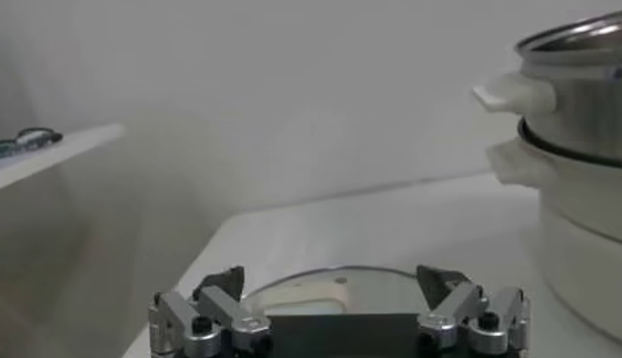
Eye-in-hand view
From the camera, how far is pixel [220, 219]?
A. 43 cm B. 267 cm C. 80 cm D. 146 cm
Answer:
C
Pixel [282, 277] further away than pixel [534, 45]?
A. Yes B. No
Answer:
A
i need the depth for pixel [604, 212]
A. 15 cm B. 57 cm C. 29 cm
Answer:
C
